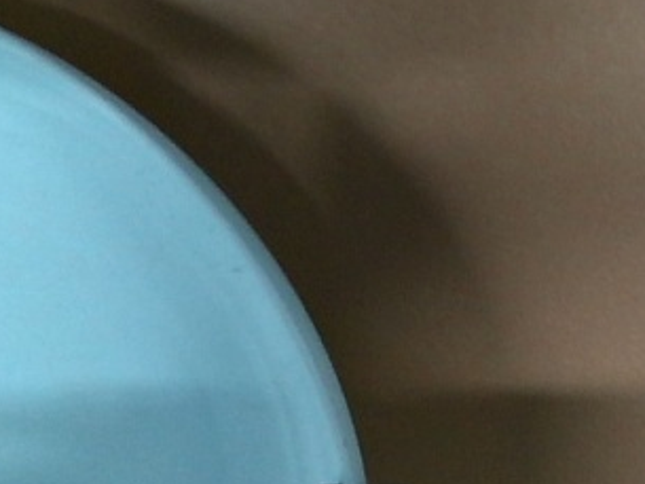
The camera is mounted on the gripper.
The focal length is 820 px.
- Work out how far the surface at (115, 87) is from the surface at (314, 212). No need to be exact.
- About 0.04 m, straight-line.
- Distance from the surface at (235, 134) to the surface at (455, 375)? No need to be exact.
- Roughly 0.06 m.
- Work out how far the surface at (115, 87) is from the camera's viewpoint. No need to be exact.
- Estimated at 0.16 m.
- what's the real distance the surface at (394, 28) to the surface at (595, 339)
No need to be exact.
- roughly 0.07 m
